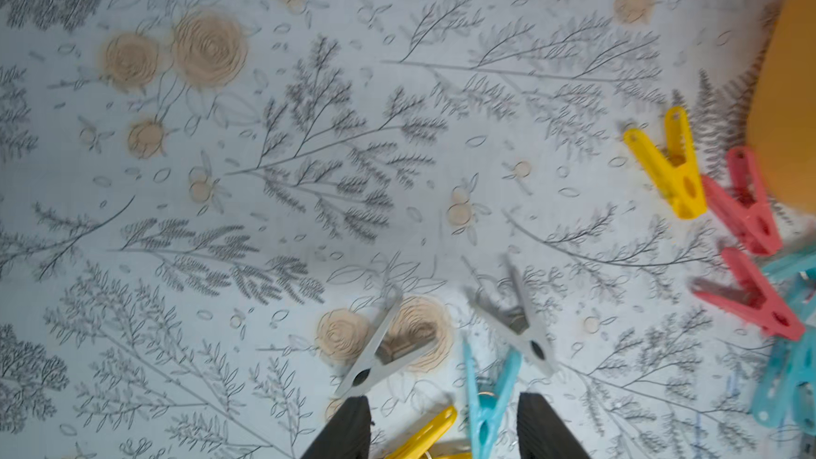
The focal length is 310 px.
Input: To move the teal clothespin at [795, 359] to the centre of the picture, should it be slid right or left?
(1) left (2) right
Output: (1) left
Input: If the items were numbered upward starting from the bottom of the picture, which of the teal clothespin at [795, 359] or the red clothespin at [742, 209] gets the smaller number?
(1) the red clothespin (2) the teal clothespin
Output: (2) the teal clothespin
